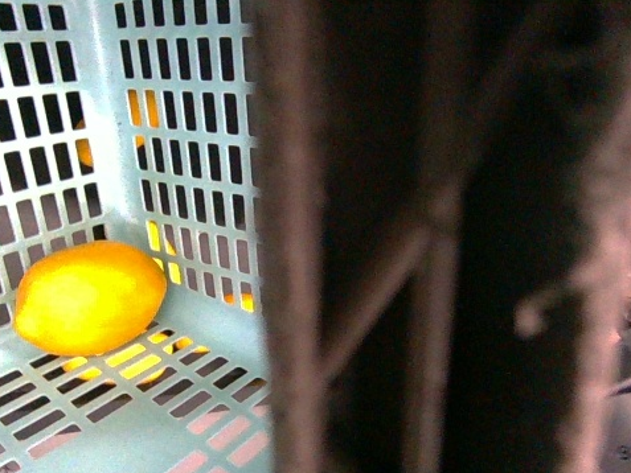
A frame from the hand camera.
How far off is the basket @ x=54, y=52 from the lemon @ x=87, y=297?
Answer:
5.4 in
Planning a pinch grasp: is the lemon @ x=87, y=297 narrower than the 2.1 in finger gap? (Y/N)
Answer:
N
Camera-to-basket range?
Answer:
Maybe 11.5 in.
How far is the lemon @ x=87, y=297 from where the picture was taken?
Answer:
It's 11.6 in away.
